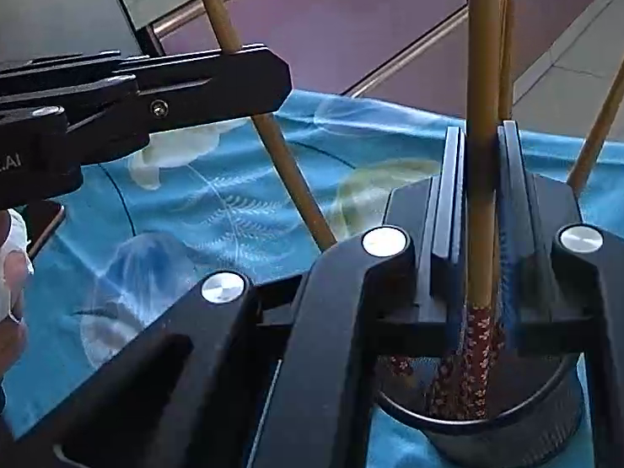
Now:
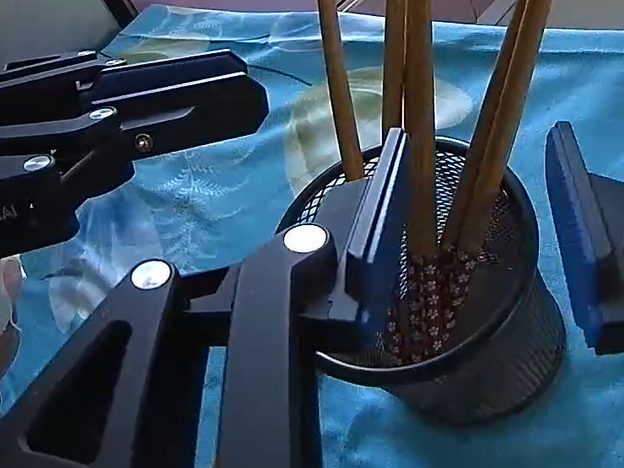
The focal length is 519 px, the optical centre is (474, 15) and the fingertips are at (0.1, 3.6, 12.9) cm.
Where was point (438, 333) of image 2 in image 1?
[480, 399]
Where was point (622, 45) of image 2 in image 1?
out of view
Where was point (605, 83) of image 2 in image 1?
out of view
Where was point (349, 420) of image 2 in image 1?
out of view
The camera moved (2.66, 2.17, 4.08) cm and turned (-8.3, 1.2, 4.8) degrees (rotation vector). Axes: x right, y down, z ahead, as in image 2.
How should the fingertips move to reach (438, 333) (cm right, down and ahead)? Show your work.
In image 1: (480, 399)
Lens distortion: too large to triangulate
Estimated depth ≈ 12.6 cm
Right of the camera ≈ -1.0 cm
Down from the camera ≈ 8.9 cm
From the fingertips = (right, down, depth) - fingertips = (-1.0, 8.9, 12.6) - (0.1, 3.6, 12.9) = (-1.1, 5.3, -0.3) cm
Between the fingers? no
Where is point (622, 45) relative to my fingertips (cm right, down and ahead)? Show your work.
In image 1: out of view, so can't triangulate
Estimated depth ≈ 31.5 cm
Right of the camera ≈ 9.3 cm
Down from the camera ≈ 1.9 cm
From the fingertips = (right, down, depth) - fingertips = (9.3, 1.9, 31.5) - (0.1, 3.6, 12.9) = (9.2, -1.7, 18.6) cm
Between the fingers? no
